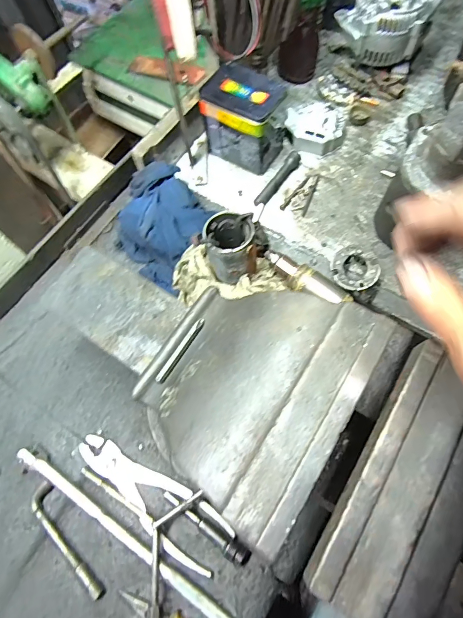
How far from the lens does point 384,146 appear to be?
673 mm

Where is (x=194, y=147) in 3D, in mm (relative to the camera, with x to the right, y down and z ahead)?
(-70, -310, 693)

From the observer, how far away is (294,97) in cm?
72.4

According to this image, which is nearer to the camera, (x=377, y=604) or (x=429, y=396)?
(x=377, y=604)

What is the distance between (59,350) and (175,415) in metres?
0.366

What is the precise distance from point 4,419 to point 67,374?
108 millimetres

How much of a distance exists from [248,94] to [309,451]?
54.5 cm

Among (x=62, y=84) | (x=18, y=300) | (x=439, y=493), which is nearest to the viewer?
(x=439, y=493)

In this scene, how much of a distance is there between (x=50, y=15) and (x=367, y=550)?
1932 millimetres

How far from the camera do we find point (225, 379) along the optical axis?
12.58 inches

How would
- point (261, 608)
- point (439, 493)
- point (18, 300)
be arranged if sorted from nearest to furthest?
point (439, 493)
point (261, 608)
point (18, 300)

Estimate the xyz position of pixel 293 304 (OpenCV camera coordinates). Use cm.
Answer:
(5.7, -0.4, 33.1)

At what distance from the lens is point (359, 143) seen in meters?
0.678

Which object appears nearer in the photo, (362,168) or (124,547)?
(124,547)

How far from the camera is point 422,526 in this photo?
0.821ft

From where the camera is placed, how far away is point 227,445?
0.942 feet

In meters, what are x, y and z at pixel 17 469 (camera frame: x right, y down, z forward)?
(-0.300, 0.224, 0.524)

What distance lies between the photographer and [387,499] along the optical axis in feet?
0.834

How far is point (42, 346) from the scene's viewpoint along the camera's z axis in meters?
0.612

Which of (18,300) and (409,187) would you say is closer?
(409,187)

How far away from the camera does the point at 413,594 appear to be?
0.800 feet

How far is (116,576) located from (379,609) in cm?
37.8

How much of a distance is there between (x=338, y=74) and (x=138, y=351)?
64.8 cm
